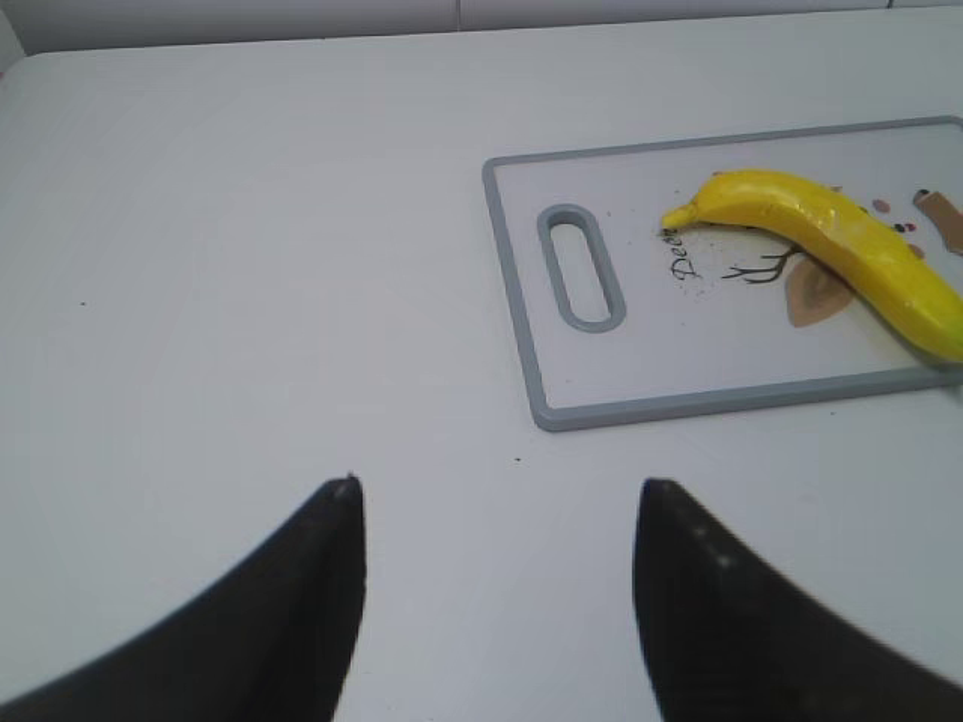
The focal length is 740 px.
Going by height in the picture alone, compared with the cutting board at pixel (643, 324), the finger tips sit lower.
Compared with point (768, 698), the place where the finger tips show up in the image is higher.
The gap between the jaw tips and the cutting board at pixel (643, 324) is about 32.9 centimetres.
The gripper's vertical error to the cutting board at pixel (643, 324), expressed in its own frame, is 7.0 centimetres down.
